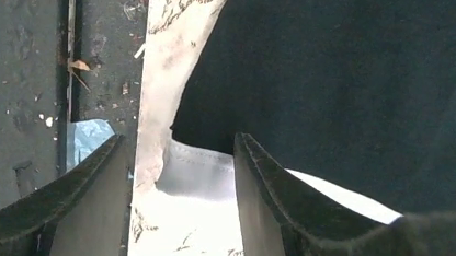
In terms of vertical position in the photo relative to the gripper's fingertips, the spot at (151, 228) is further down.
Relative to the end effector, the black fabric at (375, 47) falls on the right.
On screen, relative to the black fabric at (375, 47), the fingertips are lower.
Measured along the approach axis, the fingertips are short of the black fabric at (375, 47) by 2.6 cm.
